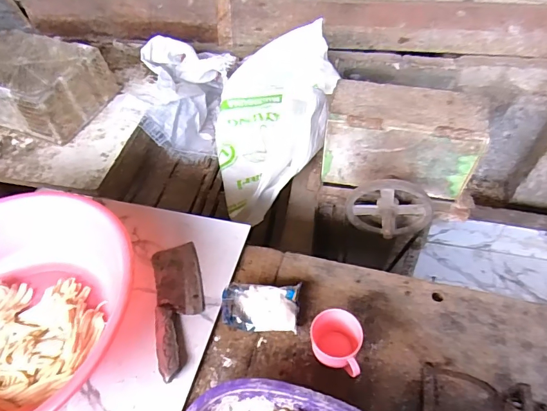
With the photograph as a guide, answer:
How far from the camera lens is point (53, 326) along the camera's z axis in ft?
2.21

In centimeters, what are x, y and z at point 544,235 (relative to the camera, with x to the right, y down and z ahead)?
(106.0, 11.7, 159.5)

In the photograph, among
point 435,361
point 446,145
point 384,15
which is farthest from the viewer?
point 384,15

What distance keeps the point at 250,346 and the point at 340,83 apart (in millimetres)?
661

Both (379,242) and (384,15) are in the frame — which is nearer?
(379,242)

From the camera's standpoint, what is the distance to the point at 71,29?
1752mm

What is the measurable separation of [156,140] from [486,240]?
1382mm

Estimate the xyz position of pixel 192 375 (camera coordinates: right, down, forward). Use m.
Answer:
(-0.125, 0.261, 0.625)

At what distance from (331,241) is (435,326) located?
1.749ft

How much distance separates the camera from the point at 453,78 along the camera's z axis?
5.331 feet

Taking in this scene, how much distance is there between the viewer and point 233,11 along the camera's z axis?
160.2 centimetres

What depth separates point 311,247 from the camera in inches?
45.71

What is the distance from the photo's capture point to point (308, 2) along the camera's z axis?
1551 mm

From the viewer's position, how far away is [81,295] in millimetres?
720

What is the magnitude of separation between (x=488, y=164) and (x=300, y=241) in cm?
134.4

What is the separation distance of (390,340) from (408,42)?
4.387 ft

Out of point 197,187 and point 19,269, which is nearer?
point 19,269

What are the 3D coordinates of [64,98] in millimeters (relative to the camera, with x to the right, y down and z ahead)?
(-670, -342, 1309)

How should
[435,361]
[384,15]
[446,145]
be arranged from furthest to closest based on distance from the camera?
1. [384,15]
2. [446,145]
3. [435,361]

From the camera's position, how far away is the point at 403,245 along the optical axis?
1115 mm

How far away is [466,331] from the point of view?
66.8 centimetres

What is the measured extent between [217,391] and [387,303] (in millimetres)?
323

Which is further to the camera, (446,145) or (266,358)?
(446,145)
